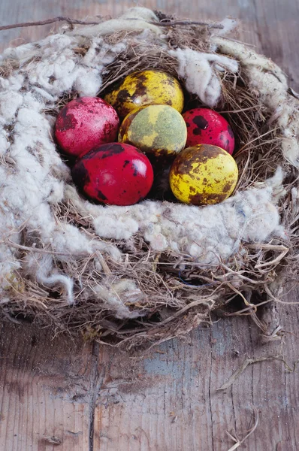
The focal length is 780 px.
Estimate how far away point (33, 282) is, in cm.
29.9
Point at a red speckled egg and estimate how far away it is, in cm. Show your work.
Position in the image: (114, 174)
Endpoints: (72, 171), (152, 177)
Apparent span = √((152 − 72)² + (177 − 171)²) = 80 px
True span ≈ 3.2 cm
Distance = focal length × true span ÷ apparent span = 780 × 3.2 ÷ 80 = 31.2 cm
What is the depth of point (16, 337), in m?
0.315
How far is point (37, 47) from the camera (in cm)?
35.0
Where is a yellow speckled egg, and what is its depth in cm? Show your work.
Position in the image: (146, 92)
Endpoints: (104, 97), (181, 88)
Apparent span = √((181 − 104)² + (97 − 88)²) = 78 px
True span ≈ 3.4 cm
Distance = focal length × true span ÷ apparent span = 780 × 3.4 ÷ 78 = 34.0 cm
